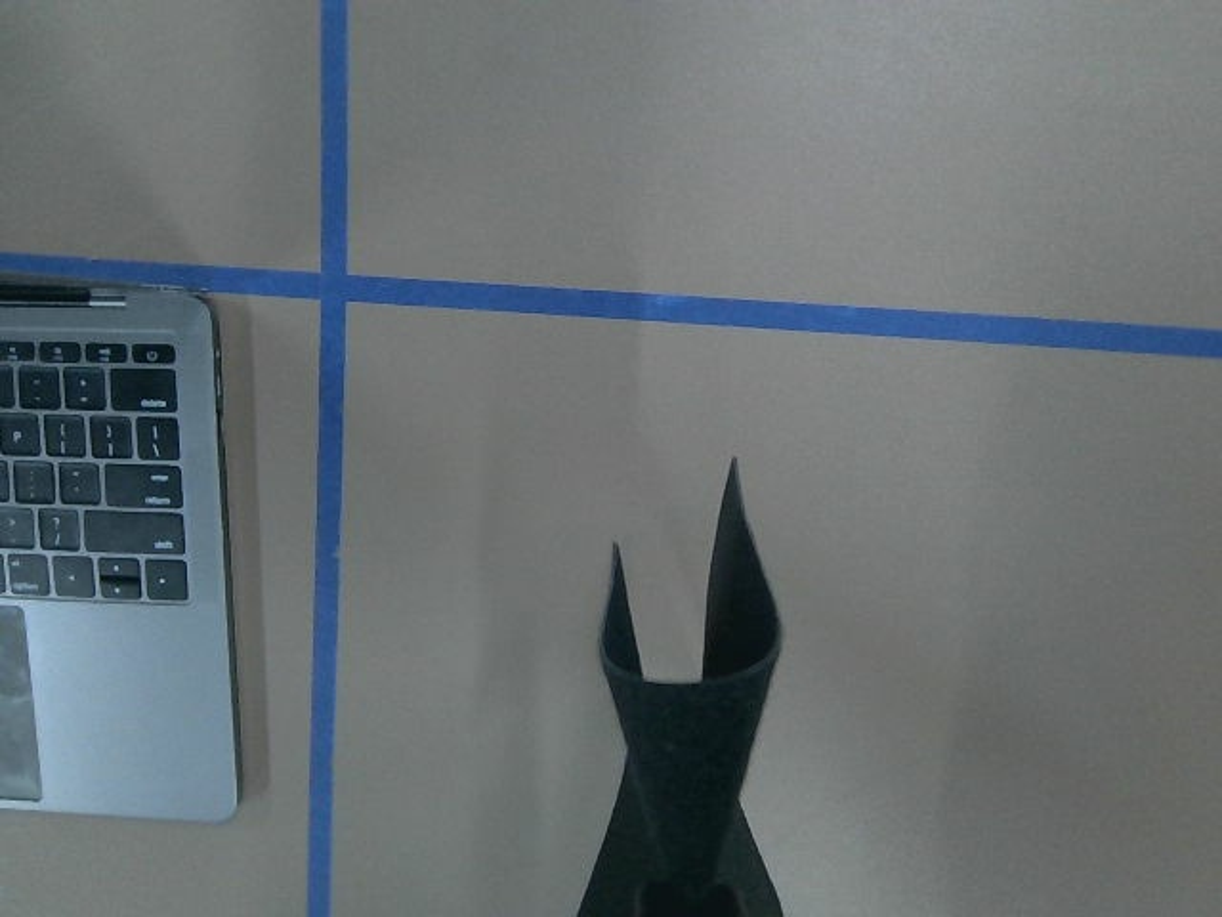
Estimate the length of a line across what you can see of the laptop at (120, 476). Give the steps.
Real size ≈ 21.8 cm
Endpoints: (120, 289), (120, 814)
Apparent size = 814 - 289 = 525 px
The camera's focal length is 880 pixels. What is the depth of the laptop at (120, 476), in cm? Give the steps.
Distance = focal length · real size / apparent size = 880 · 21.8 / 525 = 36.5 cm
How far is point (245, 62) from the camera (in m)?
0.326
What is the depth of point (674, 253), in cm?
32.2
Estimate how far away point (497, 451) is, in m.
0.339
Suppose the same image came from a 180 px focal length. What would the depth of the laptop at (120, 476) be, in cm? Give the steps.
Distance = focal length · real size / apparent size = 180 · 21.8 / 525 = 7.5 cm
